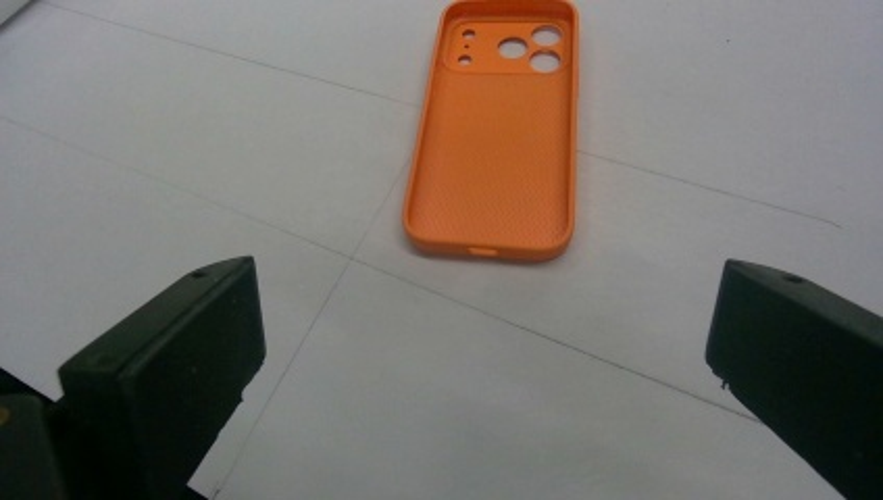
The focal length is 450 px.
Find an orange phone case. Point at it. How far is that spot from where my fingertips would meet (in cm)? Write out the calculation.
Where the fingertips would meet: pixel (476, 276), depth ~ 11.2 cm
Orange phone case: pixel (488, 198), depth ~ 21.4 cm
Ahead = object depth - fingertip depth = 21.4 - 11.2 = 10.2 cm
Right of the fingertips ~ 1.4 cm
Down from the fingertips ~ -3.0 cm
Distance = sqrt(ahead**2 + right**2 + down**2) = sqrt(10.2**2 + 1.4**2 + (-3.0)**2) = 10.7 cm
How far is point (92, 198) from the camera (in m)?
0.243
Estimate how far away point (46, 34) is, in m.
0.310
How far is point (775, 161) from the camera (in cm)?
20.6
